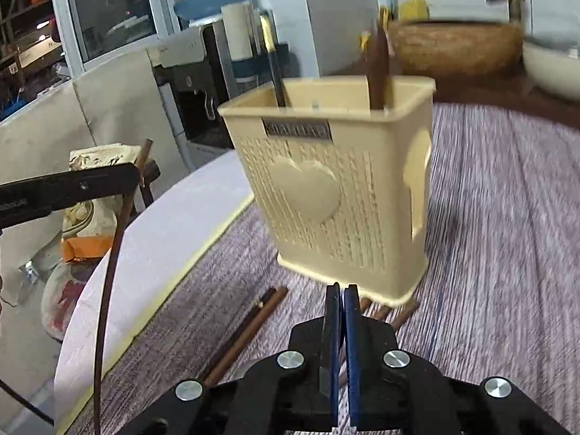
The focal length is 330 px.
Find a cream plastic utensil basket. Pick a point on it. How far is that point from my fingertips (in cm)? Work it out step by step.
Where the fingertips would meet: pixel (341, 300), depth ≈ 12.9 cm
Cream plastic utensil basket: pixel (337, 174), depth ≈ 19.7 cm
Forward = object depth - fingertip depth = 19.7 - 12.9 = 6.8 cm
Right of the fingertips ≈ -0.2 cm
Down from the fingertips ≈ -5.7 cm
Distance = sqrt(forward^2 + right^2 + down^2) = sqrt(6.8^2 + (-0.2)^2 + (-5.7)^2) = 8.9 cm
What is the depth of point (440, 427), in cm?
5.4
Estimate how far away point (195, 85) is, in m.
0.934
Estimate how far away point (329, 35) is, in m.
0.964
